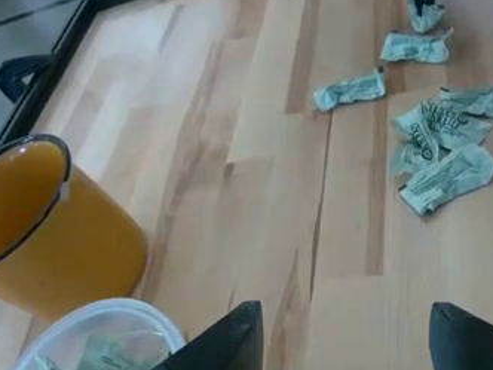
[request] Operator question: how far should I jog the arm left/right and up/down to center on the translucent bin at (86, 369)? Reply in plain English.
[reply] Correction is 11.1 centimetres left and 7.7 centimetres down.
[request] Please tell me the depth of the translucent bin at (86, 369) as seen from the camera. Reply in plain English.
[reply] It's roughly 22.1 centimetres from the lens.
